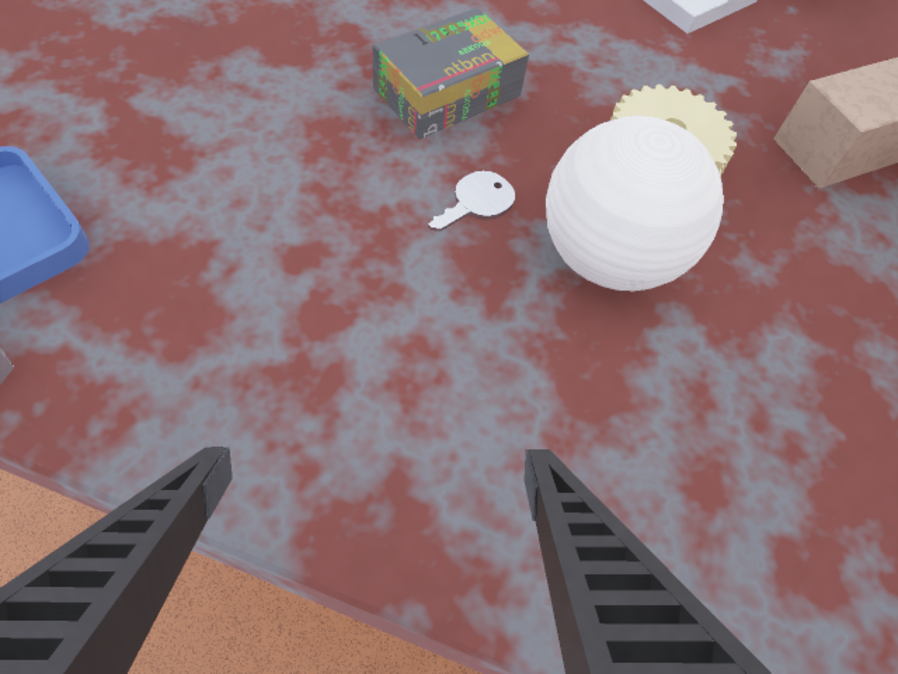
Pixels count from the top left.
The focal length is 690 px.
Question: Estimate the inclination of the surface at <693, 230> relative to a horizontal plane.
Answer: 63 degrees

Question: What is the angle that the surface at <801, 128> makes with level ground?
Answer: 90 degrees

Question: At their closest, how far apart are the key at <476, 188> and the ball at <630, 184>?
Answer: 2.4 centimeters

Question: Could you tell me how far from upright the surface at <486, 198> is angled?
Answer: 90 degrees

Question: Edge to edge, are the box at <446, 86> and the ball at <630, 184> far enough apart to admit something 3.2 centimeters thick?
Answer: Yes

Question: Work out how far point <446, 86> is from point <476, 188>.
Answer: 4.8 centimeters

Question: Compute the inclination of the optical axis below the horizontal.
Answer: 58 degrees

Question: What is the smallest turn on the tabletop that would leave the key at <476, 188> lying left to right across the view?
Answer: 40 degrees

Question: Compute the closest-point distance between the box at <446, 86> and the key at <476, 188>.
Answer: 3.2 centimeters

